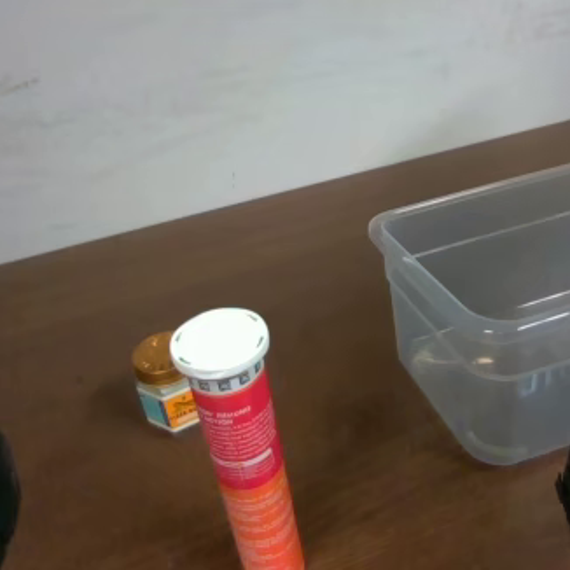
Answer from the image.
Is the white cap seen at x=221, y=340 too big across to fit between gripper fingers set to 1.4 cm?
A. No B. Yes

B

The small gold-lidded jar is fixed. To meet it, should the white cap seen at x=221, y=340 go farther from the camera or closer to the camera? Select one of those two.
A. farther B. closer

A

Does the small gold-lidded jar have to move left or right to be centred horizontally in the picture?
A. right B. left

A

